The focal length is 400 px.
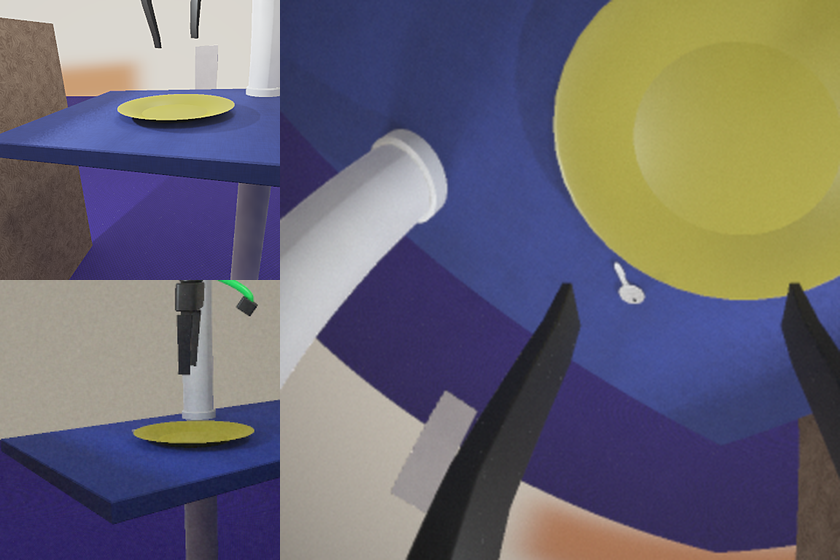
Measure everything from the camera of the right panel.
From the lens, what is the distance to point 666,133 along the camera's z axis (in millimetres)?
233

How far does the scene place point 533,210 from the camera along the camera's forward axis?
328mm

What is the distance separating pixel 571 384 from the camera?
7.018ft

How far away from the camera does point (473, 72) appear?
26.5 centimetres

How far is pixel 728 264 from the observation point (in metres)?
0.272

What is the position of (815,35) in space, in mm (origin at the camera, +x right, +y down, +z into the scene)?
(128, -132, 148)

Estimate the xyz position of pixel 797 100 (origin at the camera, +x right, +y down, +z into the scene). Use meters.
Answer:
(0.133, -0.105, 0.182)

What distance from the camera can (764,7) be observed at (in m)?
0.152

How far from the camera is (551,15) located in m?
0.215

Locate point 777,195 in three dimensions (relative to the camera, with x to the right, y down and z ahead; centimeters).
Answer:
(14.1, -5.5, 22.7)

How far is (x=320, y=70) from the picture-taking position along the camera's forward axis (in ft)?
1.077

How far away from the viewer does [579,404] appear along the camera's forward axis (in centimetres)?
228.0

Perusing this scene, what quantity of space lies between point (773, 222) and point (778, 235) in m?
0.011
